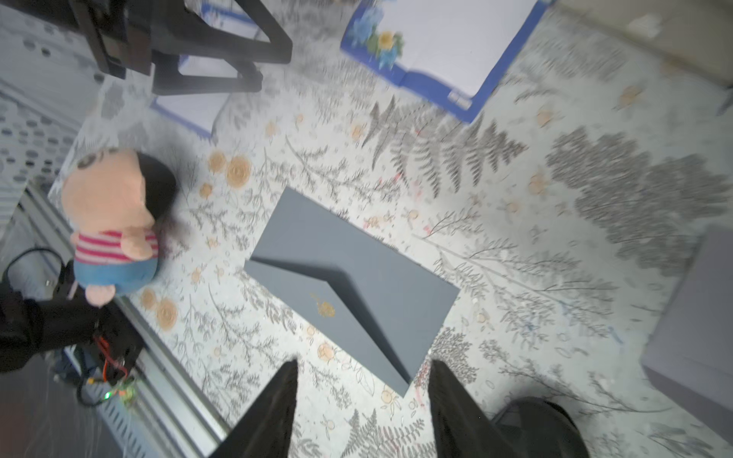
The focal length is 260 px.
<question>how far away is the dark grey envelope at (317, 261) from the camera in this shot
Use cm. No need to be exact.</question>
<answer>29 cm</answer>
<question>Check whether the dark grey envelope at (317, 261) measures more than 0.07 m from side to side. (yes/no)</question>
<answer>yes</answer>
